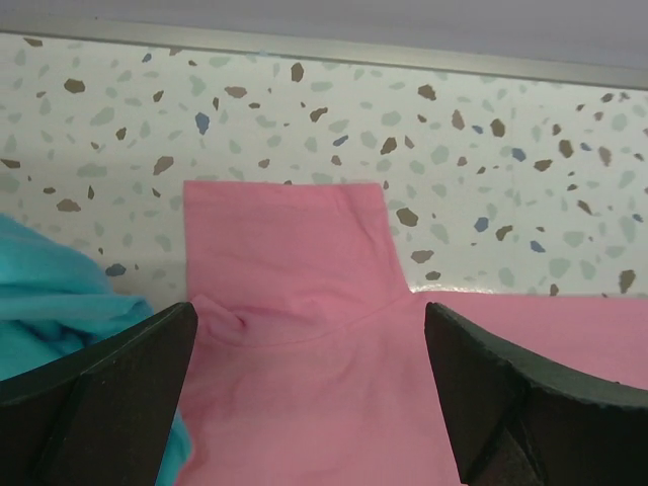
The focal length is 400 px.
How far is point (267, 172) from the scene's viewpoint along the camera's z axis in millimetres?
362

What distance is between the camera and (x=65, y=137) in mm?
355

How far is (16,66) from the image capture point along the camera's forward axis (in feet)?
1.189

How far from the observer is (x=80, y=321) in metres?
0.159

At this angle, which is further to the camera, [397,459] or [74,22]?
[74,22]

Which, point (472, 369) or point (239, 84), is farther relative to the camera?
point (239, 84)

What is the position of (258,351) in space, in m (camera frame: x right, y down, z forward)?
(-0.062, 0.091, 0.339)

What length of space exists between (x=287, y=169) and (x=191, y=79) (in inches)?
4.98

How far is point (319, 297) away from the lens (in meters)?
0.349

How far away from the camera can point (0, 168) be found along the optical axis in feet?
1.140

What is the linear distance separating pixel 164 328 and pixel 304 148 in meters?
0.275

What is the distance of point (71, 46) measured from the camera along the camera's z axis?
36.9 cm

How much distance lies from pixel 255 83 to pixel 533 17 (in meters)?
0.260

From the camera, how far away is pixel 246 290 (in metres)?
0.346

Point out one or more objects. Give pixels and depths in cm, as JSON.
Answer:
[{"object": "teal t-shirt", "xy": [51, 314], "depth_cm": 14.8}]

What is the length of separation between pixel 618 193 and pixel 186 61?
0.437 meters

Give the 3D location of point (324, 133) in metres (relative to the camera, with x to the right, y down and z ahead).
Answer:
(-0.006, -0.106, 0.371)
